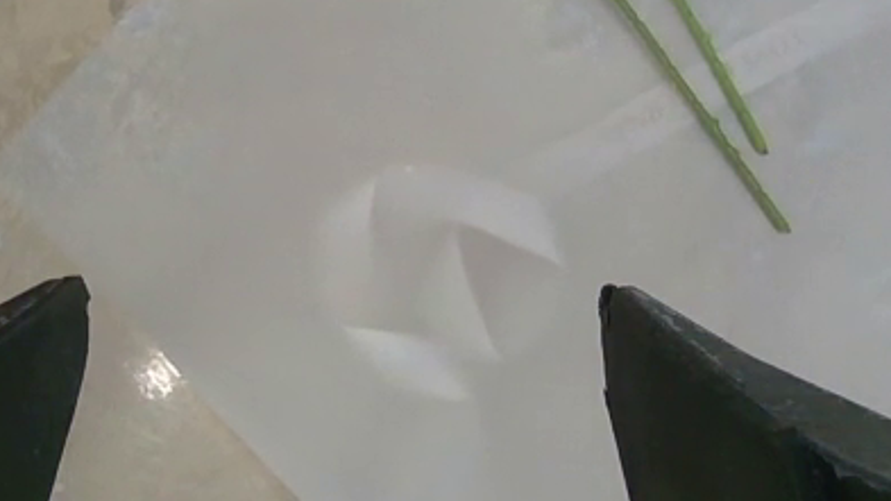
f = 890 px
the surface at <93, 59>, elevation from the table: 0 centimeters
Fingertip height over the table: 28 centimeters
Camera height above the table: 43 centimeters
